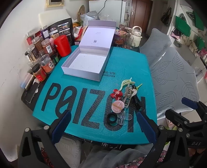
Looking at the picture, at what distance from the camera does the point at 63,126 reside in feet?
0.273

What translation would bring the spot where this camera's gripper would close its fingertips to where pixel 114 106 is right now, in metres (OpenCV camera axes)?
(0.047, 0.045, 0.185)

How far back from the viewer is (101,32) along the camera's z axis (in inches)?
18.67

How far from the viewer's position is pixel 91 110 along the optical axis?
12.54 inches

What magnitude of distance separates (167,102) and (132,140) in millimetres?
303

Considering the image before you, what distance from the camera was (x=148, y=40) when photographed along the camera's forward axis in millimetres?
752

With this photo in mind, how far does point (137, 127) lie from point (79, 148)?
0.477 metres

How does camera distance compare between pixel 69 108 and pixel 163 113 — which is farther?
pixel 163 113

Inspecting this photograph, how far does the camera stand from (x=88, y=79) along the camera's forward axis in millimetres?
403

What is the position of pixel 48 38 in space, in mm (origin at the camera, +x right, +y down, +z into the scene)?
(-343, -305, 340)

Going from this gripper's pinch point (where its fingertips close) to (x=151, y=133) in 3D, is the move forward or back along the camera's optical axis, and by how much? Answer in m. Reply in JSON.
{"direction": "back", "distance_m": 0.068}

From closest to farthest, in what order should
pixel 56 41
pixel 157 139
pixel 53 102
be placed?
1. pixel 157 139
2. pixel 53 102
3. pixel 56 41

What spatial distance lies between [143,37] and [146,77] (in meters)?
3.134

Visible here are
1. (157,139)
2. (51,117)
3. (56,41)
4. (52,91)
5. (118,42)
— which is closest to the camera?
(157,139)

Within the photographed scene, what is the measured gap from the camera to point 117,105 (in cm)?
31.5

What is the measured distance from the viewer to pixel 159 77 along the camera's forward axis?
455 millimetres

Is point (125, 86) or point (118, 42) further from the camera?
point (118, 42)

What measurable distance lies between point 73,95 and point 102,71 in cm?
18.8

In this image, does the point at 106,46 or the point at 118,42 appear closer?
the point at 106,46

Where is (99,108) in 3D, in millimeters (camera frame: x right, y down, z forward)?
(-16, 87, 326)

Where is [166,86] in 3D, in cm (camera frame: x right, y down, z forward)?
(39.9, -0.9, 38.4)

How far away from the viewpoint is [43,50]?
36.7 centimetres

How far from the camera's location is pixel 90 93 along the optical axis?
0.360m

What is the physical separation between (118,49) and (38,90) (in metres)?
0.611

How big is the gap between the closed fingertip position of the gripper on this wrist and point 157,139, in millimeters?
97

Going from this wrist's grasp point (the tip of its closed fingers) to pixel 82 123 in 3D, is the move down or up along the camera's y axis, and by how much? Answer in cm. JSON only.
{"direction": "down", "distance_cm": 10.9}

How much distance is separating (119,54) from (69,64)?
13.48 inches
